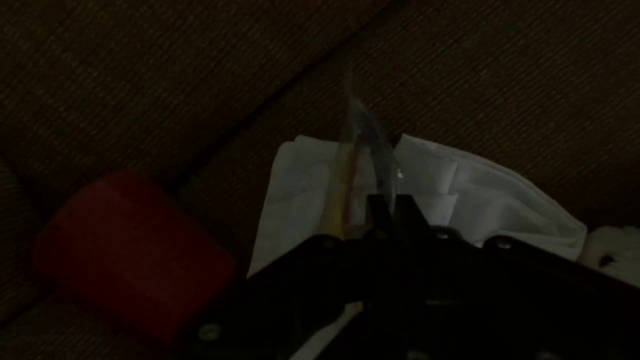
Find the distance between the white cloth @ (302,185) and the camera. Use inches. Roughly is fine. about 9 in
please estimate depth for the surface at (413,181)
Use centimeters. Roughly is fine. about 21 cm
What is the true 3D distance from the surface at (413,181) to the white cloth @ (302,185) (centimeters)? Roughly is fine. about 6 cm
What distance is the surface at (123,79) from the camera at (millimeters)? about 220 mm
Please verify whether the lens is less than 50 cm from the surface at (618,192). yes
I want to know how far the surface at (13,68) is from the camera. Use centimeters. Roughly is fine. about 22 cm
